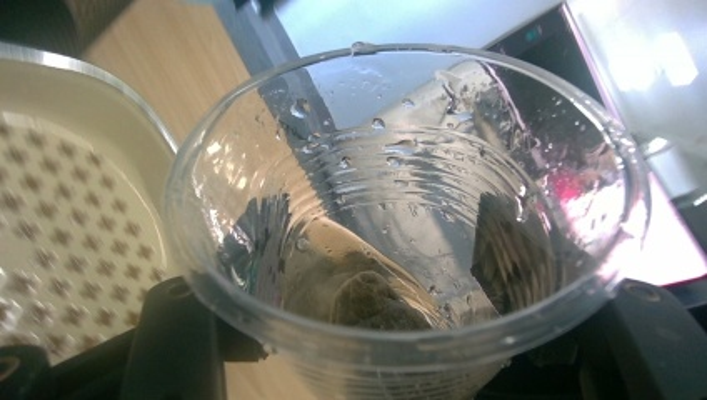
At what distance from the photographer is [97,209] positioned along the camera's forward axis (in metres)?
0.174

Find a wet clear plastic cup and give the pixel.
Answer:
(409, 225)

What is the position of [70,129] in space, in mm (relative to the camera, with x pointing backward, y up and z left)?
(-172, 34, 134)

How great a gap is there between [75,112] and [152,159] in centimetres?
3.8

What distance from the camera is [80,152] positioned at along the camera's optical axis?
0.173 m

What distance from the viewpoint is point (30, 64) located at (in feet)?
0.494

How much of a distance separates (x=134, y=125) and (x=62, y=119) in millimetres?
29

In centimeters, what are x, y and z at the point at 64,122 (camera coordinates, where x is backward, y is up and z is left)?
(-16.9, 3.7, 13.6)

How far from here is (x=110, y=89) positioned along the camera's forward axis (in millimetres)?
173

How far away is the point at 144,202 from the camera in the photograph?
0.188m

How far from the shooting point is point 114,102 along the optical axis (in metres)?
0.176

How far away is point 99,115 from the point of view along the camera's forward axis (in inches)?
6.91

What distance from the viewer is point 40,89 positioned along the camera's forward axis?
0.518 feet
